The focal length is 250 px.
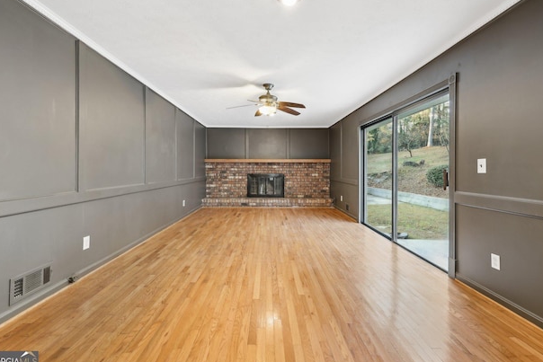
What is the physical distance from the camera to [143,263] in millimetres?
2934

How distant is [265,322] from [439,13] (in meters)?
2.87

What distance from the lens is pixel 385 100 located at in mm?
4111

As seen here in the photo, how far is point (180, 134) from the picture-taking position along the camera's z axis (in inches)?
212

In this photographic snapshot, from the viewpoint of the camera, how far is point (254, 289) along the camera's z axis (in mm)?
2309

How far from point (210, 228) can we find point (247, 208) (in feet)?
8.05

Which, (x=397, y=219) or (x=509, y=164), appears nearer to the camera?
(x=509, y=164)

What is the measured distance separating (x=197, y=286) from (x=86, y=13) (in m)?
2.61

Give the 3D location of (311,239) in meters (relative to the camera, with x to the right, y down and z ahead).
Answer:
(0.63, 0.93, 4.00)

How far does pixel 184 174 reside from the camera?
18.7 feet

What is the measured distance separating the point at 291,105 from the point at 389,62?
146 centimetres

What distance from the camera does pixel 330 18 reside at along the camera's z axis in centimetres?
221

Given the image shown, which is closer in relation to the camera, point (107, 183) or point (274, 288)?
point (274, 288)

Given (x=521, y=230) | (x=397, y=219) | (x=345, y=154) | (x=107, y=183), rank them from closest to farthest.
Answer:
(x=521, y=230) → (x=107, y=183) → (x=397, y=219) → (x=345, y=154)

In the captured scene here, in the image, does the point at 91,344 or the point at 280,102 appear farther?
the point at 280,102

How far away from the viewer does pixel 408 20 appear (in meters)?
2.22

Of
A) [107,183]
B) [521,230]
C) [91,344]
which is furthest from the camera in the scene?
[107,183]

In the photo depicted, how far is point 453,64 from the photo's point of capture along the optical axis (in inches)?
102

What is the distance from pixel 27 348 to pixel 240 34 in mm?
2894

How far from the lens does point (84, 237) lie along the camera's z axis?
259 cm

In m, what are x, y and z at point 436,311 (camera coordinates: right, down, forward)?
(1.29, 1.02, 1.98)

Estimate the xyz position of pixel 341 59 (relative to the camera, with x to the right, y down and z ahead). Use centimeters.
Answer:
(84, -146, 301)

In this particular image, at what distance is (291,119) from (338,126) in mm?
1308
